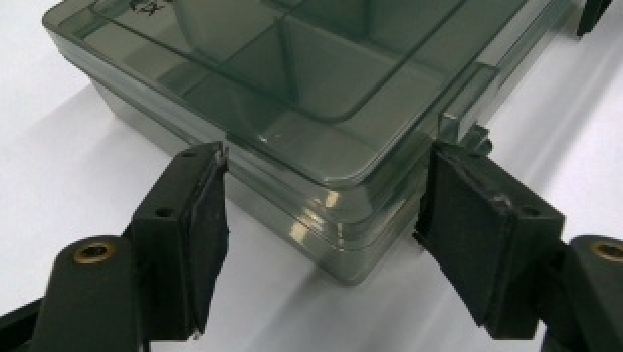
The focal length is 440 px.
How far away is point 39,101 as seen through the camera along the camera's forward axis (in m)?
0.190

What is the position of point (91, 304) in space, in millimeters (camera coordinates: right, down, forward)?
(-31, 18, 60)

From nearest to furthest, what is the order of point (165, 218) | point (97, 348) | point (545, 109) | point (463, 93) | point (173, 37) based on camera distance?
point (97, 348) < point (165, 218) < point (463, 93) < point (173, 37) < point (545, 109)

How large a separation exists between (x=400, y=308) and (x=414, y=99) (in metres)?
0.061

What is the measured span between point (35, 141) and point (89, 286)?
0.466 feet

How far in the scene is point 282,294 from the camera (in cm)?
12.9

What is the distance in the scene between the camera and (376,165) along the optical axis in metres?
0.088

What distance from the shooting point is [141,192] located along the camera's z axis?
15.6 centimetres

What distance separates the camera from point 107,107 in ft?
0.602

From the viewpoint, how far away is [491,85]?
101 mm

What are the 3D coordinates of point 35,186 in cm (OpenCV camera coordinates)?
(-10.5, 0.4, 16.2)

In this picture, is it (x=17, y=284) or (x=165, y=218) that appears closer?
(x=165, y=218)

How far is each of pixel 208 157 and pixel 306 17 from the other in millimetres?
77

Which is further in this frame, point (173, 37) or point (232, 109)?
point (173, 37)

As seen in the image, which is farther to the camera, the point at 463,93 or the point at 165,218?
the point at 463,93

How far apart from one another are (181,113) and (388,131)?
2.17 inches

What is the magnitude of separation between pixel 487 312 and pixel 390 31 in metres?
0.130

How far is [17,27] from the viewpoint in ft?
0.744

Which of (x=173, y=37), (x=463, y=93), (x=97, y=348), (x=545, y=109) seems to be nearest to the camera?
(x=97, y=348)

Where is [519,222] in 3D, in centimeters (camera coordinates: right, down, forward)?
(3.2, 0.7, 6.9)

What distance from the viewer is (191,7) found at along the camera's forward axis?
14.7 centimetres

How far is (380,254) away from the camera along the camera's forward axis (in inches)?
4.99

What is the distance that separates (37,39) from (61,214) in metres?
0.118
